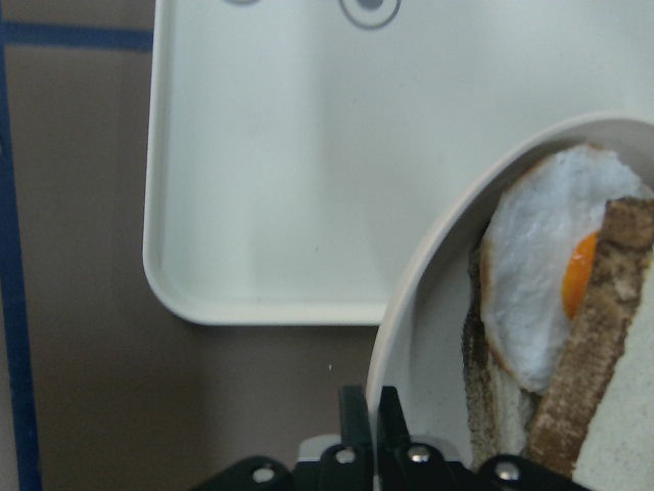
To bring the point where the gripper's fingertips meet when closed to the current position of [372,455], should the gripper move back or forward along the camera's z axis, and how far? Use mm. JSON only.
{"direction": "back", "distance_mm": 39}

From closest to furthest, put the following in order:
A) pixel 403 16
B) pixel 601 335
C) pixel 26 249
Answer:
pixel 601 335
pixel 26 249
pixel 403 16

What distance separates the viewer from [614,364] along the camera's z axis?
17.4cm

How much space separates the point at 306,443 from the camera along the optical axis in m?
0.122

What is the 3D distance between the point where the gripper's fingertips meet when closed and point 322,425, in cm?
11.5

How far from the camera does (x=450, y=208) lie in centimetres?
16.8

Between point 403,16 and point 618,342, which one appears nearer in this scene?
point 618,342

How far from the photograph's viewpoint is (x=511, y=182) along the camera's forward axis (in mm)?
174

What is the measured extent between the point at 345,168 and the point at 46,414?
0.629 ft

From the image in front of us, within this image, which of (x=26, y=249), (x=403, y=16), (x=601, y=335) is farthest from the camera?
(x=403, y=16)

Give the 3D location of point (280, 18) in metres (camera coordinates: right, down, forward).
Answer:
(-0.025, -0.115, 0.239)

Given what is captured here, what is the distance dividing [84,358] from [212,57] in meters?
0.159

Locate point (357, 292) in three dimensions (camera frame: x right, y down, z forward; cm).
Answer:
(1.5, 2.5, 26.2)

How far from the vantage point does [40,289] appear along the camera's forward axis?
222 mm

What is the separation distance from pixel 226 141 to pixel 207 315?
8.8 centimetres

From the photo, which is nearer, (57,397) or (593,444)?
(593,444)

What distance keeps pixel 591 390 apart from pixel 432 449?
9.2 centimetres

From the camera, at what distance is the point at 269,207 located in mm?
245

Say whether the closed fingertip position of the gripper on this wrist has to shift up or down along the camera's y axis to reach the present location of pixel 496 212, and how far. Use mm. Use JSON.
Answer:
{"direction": "up", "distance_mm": 70}

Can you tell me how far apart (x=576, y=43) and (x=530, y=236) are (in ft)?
0.560

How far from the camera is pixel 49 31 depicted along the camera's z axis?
8.50 inches

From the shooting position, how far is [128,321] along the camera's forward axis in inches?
9.20

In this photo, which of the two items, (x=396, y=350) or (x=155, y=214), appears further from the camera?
(x=155, y=214)

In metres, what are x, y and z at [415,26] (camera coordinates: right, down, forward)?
(0.046, -0.120, 0.256)

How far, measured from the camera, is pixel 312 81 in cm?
24.5

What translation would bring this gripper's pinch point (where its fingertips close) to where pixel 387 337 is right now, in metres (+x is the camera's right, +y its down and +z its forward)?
(0.007, -0.028, -0.005)

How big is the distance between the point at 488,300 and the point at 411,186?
0.330 feet
